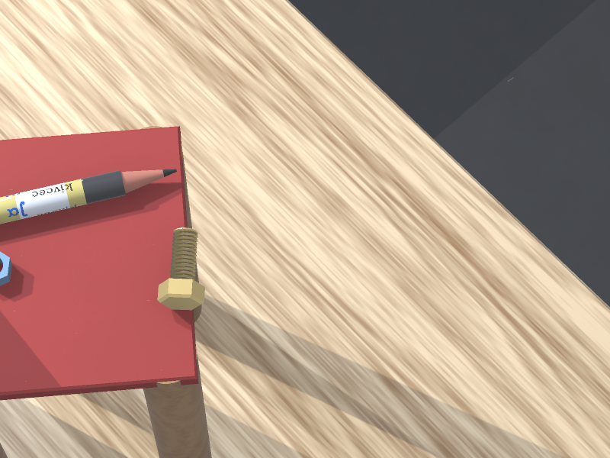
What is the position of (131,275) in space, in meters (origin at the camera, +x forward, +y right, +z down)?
(0.709, -0.068, 0.018)

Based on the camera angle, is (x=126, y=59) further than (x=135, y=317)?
Yes

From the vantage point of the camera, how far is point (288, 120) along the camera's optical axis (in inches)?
36.85

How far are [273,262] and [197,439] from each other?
0.152 meters

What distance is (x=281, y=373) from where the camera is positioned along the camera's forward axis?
883 mm

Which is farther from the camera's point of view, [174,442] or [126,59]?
[126,59]

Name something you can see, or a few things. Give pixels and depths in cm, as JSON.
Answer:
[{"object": "bolt", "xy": [182, 274], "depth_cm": 69.6}]

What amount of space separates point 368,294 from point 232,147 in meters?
0.106

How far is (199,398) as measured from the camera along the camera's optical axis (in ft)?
2.411

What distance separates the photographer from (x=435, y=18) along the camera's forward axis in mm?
1721

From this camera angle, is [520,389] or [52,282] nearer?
[52,282]

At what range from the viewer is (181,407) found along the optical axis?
2.374 feet

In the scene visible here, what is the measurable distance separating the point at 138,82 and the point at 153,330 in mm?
271

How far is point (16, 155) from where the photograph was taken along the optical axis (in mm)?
729

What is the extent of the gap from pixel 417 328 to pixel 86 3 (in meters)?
0.250

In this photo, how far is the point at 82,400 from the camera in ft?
2.876

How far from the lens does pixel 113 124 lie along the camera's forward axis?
3.065 ft

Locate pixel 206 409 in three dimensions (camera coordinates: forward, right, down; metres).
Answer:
(0.875, -0.048, 0.087)
